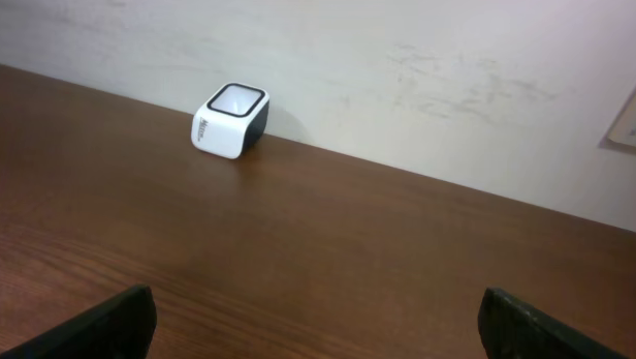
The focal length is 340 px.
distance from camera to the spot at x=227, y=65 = 62 centimetres.
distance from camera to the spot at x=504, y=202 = 59 centimetres.
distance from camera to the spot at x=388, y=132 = 61 centimetres.
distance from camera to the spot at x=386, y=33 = 54 centimetres.
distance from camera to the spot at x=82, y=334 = 7 centimetres.
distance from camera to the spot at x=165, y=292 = 30 centimetres.
